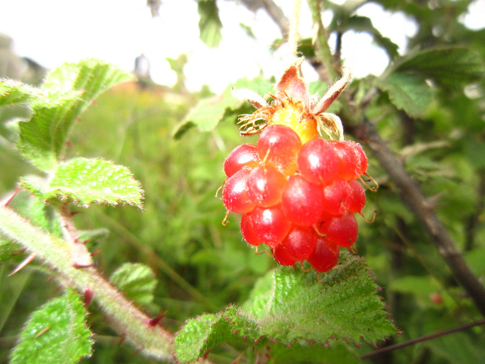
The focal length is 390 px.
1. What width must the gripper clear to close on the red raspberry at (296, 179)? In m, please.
0.014
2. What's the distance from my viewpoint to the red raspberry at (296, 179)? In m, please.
0.037
